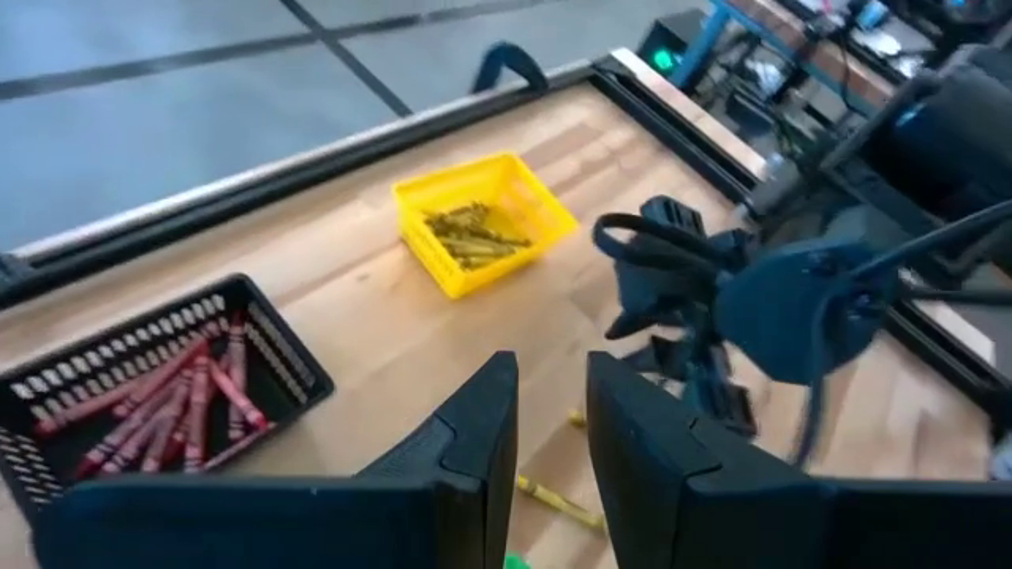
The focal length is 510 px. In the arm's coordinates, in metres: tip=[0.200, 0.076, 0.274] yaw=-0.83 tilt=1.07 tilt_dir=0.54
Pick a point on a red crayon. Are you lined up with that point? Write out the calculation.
Red crayon: at (237, 342)
Going straight down, the gripper lands: below the image
Offset right in the image ≈ -0.120 m
Offset up in the image ≈ 0.144 m
Image right, in the arm's axes = (cos(yaw), sin(yaw)) = (cos(-0.83), sin(-0.83)) = (0.675, -0.738)
Image up, in the arm's axes = (-sin(yaw), cos(yaw)) = (0.738, 0.675)
Move = offset right × image right + offset up × image up = -0.120 × (0.675, -0.738) + 0.144 × (0.738, 0.675) = (0.025, 0.186) m
Target = tip + move = (0.200, 0.076) + (0.025, 0.186) = (0.225, 0.262) m
Length of the move = √(0.025² + 0.186²) = 0.188 m
Lined up (within 0.02 m)? 0.188 ≥ 0.02, so no
